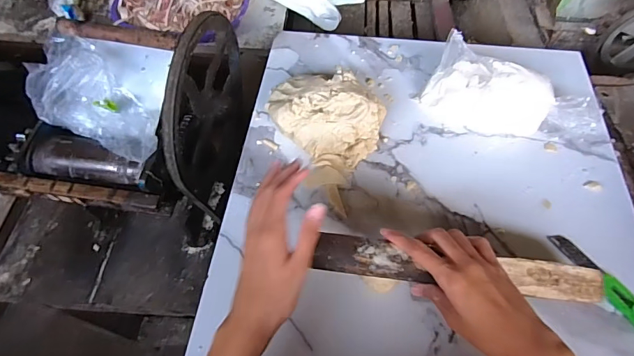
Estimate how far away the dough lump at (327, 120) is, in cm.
55.5
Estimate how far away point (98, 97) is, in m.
0.502
